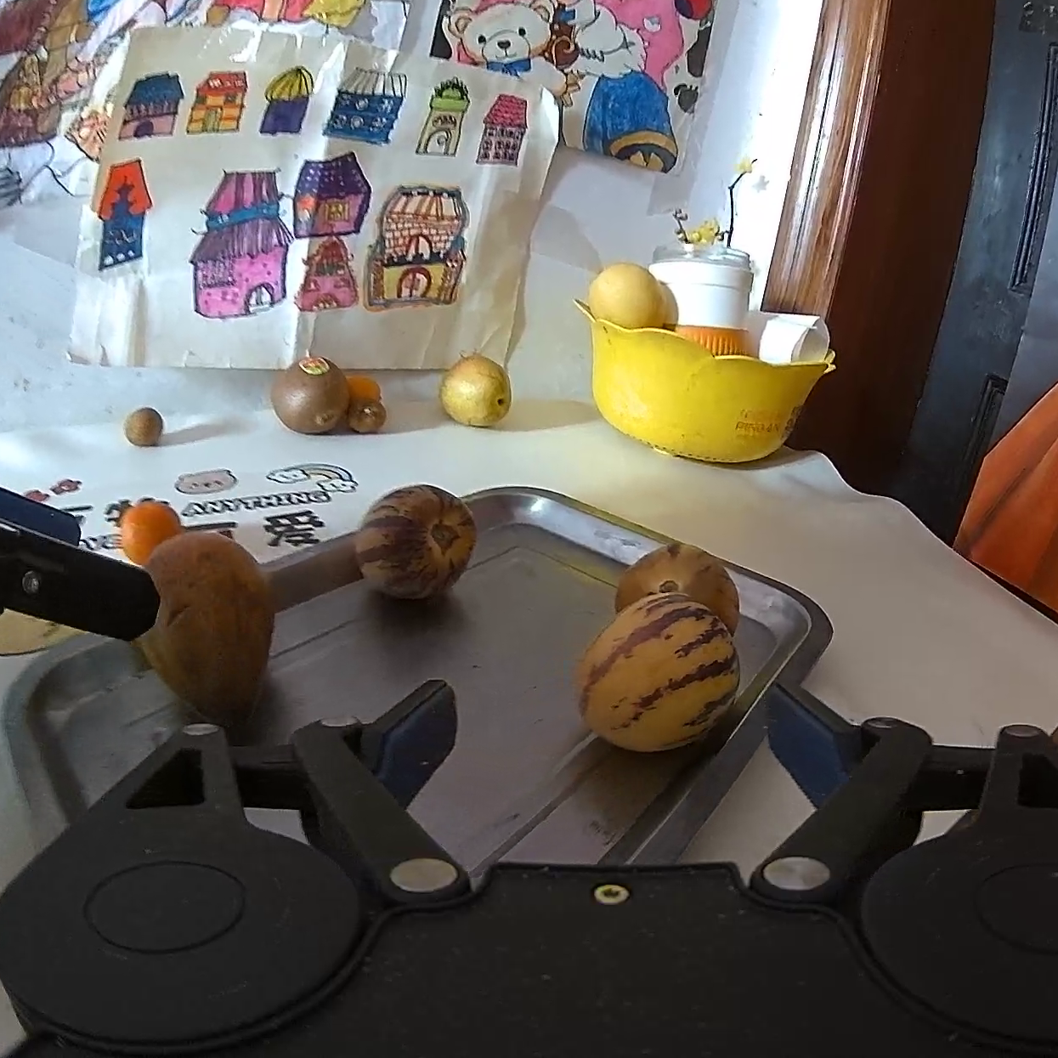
- If a box is put right beside the kiwi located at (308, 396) on its right-hand side in the picture, is it horizontally closer to the yellow fruit located at (625, 296) than the kiwi is?
- Yes
- If a marble started at the kiwi and rolled straight toward the right edge of the photo, would it cross the photo's centre line?
- Yes
- Scanning the photo bottom row first and moving up, which gets encountered earlier, the striped round fruit located at (658, 676) or the kiwi?
- The striped round fruit
- Is the claim 'the striped round fruit located at (658, 676) is nearer the camera than the kiwi' true?
- Yes
